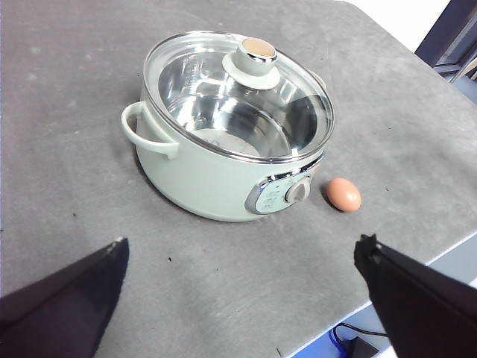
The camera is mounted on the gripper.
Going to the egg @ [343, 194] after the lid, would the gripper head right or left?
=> right
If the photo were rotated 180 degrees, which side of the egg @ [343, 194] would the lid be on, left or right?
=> right
